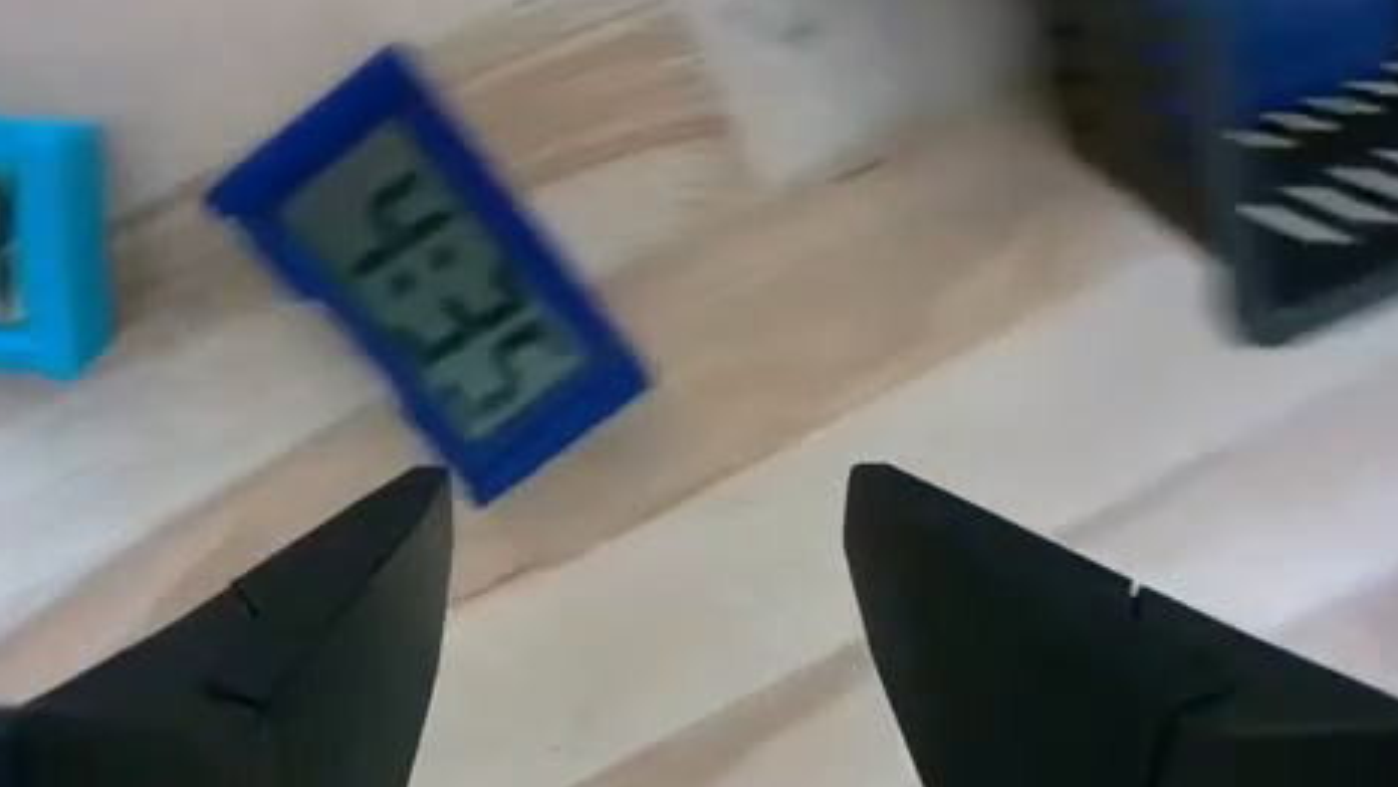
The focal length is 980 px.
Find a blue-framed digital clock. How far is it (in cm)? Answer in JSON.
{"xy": [375, 212], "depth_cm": 14.5}
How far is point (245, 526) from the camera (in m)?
0.16
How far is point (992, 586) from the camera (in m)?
0.08
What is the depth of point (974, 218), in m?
0.16
